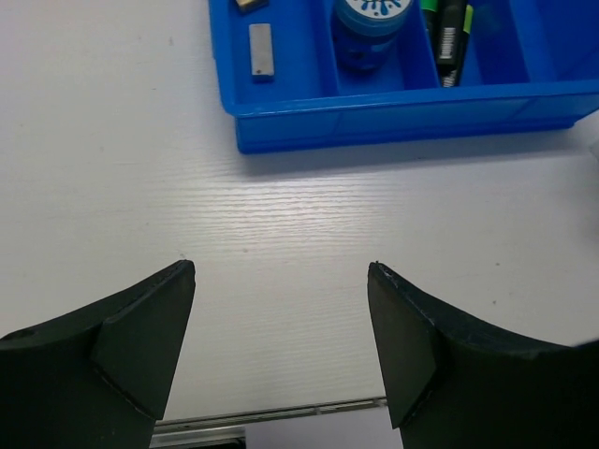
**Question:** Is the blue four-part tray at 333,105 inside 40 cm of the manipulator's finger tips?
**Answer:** Yes.

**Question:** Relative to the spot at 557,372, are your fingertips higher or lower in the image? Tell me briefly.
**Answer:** The fingertips are higher in the image.

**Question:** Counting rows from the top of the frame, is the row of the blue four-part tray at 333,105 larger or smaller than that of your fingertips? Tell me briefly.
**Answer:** The row number is smaller for the blue four-part tray at 333,105.

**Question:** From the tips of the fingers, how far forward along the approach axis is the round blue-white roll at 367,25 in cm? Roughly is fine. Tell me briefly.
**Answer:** About 23 cm.

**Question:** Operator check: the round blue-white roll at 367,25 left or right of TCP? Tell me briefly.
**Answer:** Confirmed: right.

